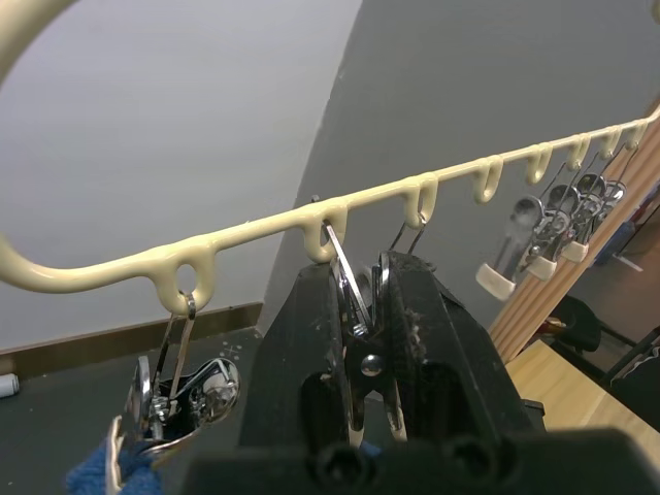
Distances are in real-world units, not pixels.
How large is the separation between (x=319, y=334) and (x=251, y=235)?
36 millimetres

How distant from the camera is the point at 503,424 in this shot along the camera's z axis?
58mm

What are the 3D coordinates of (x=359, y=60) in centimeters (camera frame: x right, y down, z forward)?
(4.7, -38.3, 83.9)

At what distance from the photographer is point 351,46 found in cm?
85.6

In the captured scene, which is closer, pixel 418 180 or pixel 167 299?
pixel 167 299

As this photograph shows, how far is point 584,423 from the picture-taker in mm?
513

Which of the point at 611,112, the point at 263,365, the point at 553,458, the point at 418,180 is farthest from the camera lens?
the point at 611,112

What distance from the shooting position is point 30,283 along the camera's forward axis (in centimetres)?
8.1

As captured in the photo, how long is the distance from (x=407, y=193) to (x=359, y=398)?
6.9cm

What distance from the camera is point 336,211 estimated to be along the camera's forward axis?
10.4cm

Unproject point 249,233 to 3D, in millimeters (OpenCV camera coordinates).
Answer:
(-21, -3, 96)

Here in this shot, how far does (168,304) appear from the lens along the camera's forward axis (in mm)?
94

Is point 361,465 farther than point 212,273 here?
No

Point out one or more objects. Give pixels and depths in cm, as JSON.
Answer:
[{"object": "metal clip", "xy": [349, 278], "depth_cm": 9.4}]

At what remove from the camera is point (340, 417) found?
2.63 inches

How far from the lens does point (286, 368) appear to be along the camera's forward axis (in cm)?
6.7

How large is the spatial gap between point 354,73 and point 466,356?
2.886ft

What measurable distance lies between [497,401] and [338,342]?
0.086ft
